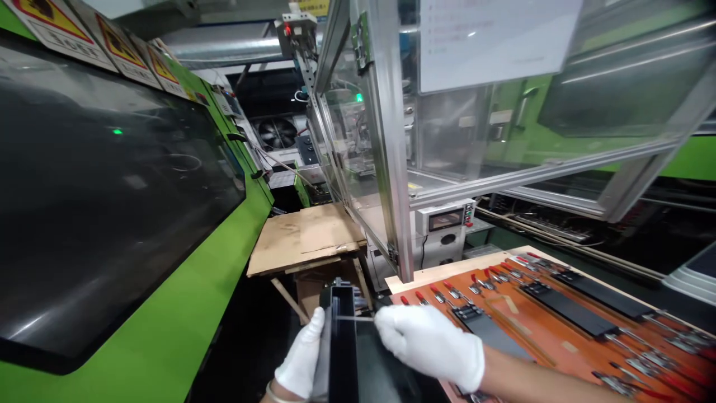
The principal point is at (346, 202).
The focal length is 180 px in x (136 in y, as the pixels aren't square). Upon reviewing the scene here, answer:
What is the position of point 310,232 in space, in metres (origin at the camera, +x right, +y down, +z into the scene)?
(-0.173, 0.195, 0.859)

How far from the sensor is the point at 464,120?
0.861 m

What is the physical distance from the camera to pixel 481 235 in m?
1.495

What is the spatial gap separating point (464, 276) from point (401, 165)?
0.833 metres

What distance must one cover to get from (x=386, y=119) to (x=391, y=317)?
34.9 cm

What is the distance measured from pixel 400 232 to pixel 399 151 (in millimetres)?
201

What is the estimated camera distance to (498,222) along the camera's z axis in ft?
6.743

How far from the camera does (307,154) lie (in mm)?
4212

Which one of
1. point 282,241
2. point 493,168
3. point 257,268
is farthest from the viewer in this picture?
point 493,168

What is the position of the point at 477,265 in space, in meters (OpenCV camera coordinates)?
(0.654, 0.418, 0.874)

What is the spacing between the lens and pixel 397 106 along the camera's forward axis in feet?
0.730

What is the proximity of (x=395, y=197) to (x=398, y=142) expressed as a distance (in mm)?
112

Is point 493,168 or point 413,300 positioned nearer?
point 413,300

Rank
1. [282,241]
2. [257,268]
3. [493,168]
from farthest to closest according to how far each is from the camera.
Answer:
[493,168] → [282,241] → [257,268]

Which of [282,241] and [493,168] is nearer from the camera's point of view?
[282,241]

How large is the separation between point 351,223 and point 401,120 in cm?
72.6

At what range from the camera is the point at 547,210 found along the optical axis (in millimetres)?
1602

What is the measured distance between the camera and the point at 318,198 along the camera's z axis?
3696mm

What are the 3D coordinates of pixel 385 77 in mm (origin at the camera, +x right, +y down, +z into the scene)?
(46, -195, 208)

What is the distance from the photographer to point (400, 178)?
28.2 cm

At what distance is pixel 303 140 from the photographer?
4064mm

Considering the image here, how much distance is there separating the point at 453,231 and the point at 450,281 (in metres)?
0.497
